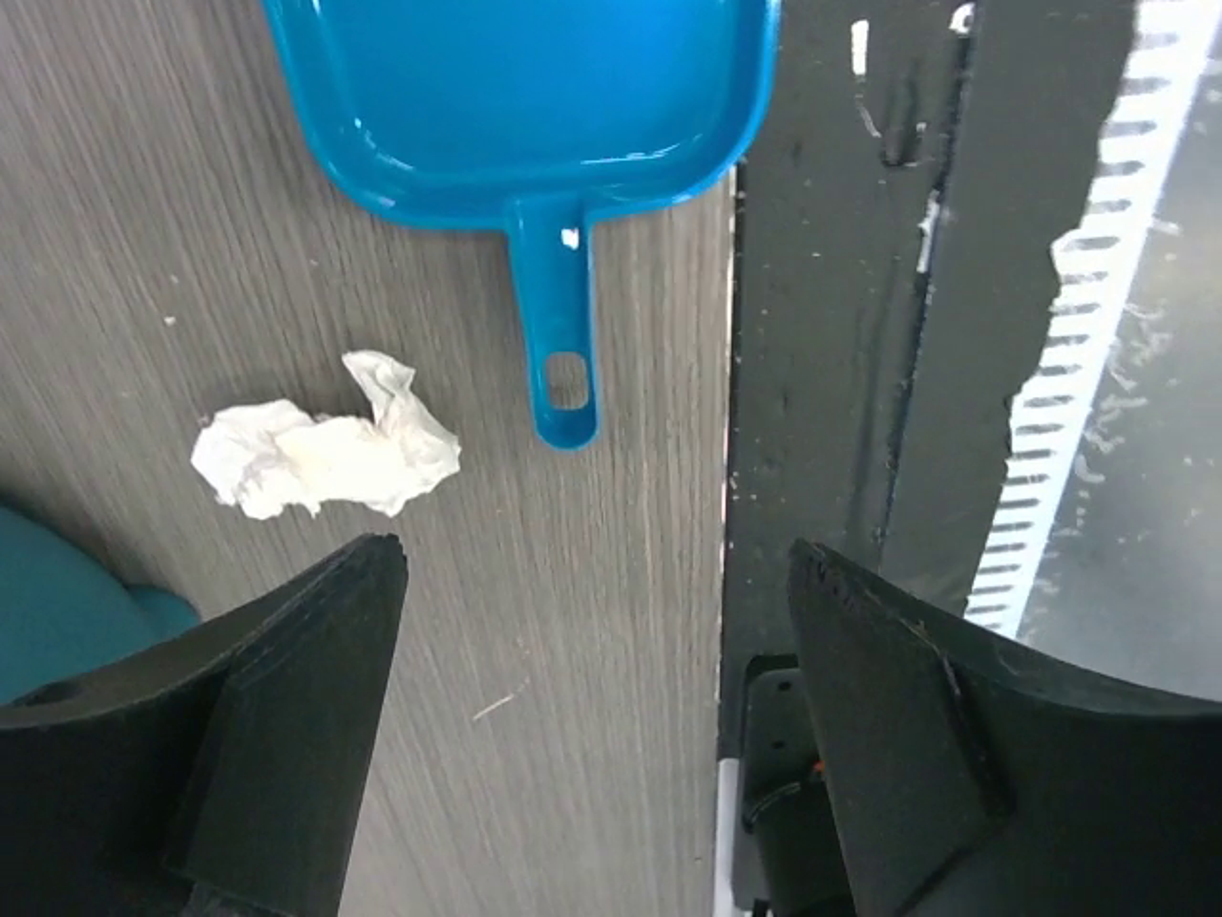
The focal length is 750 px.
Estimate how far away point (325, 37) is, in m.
0.185
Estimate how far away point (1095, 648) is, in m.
0.327
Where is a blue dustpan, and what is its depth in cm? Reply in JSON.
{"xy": [527, 119], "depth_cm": 19.9}
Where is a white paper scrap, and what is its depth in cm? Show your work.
Position in the image: (270, 457)
Edges: (222, 502), (425, 409)
Apparent size = sqrt((425 - 222)^2 + (502 - 409)^2) = 223 px
True size: about 7.1 cm
Distance from the camera = focal length * true size / apparent size = 750 * 7.1 / 223 = 23.9 cm
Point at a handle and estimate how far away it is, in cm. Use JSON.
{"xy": [548, 228], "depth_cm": 20.3}
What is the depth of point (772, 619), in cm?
31.0
